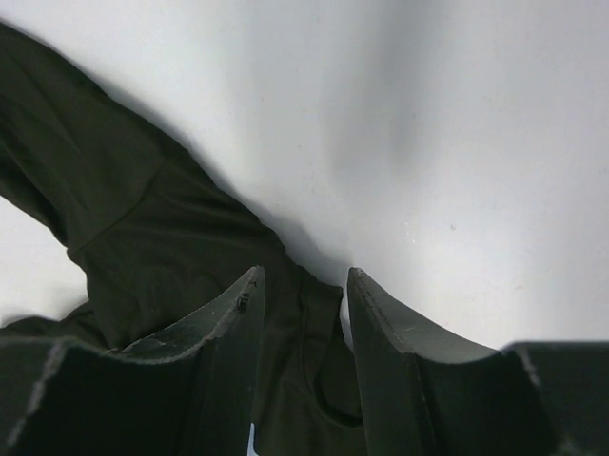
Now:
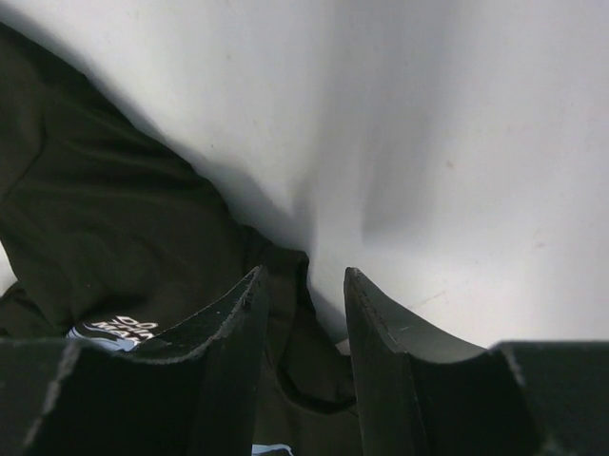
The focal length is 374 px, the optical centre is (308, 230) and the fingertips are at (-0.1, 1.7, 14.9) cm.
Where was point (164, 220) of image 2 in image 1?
[233, 259]
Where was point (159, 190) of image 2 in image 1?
[235, 236]
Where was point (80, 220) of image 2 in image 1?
[158, 256]
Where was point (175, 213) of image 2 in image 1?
[244, 254]
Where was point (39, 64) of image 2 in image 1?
[160, 143]
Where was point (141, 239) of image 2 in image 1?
[209, 273]
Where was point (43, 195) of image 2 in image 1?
[132, 234]
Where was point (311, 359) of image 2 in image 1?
[341, 376]
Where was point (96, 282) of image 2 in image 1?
[158, 307]
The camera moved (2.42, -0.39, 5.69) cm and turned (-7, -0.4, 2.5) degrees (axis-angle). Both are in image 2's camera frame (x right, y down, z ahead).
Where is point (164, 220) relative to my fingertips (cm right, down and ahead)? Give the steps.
In image 1: (233, 259)
Lens distortion: small
With the camera's turn undone = (233, 259) rotated by (7, 0.4, -2.5) degrees = (236, 216)
Parallax in x = 236 - 164 = 72 px
Pixels from centre = 236 - 308 = -72 px
Depth = (focal length * move right - pixels from centre * move ahead) / parallax = (374 * 2.42 - (-72) * 5.69) / 72 = (905.08 - (-409.68)) / 72 = 1314.76 / 72 = 18.3 cm
Right of the camera = (x - centre x) * depth / focal length = (164 - 308) * 18.3 / 374 = -7.0 cm
Down from the camera = (y - centre y) * depth / focal length = (220 - 230) * 18.3 / 374 = -0.5 cm
From the fingertips = (right, down, depth) - fingertips = (-7.0, -0.5, 18.3) - (-0.1, 1.7, 14.9) = (-6.9, -2.2, 3.4) cm
Between the fingers? no
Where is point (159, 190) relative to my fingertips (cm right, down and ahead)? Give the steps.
In image 1: (235, 236)
Lens distortion: small
With the camera's turn undone = (235, 236) rotated by (7, 0.4, -2.5) degrees = (237, 193)
Parallax in x = 237 - 159 = 78 px
Pixels from centre = 237 - 308 = -71 px
Depth = (focal length * move right - pixels from centre * move ahead) / parallax = (374 * 2.42 - (-71) * 5.69) / 78 = (905.08 - (-403.99)) / 78 = 1309.07 / 78 = 16.8 cm
Right of the camera = (x - centre x) * depth / focal length = (159 - 308) * 16.8 / 374 = -6.7 cm
Down from the camera = (y - centre y) * depth / focal length = (190 - 230) * 16.8 / 374 = -1.8 cm
From the fingertips = (right, down, depth) - fingertips = (-6.7, -1.8, 16.8) - (-0.1, 1.7, 14.9) = (-6.6, -3.5, 1.9) cm
Between the fingers? no
